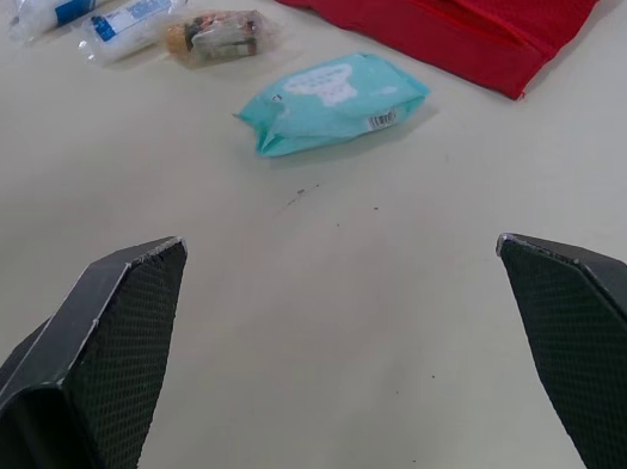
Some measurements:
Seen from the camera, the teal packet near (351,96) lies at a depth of 25 cm.
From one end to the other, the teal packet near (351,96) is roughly 9 cm.
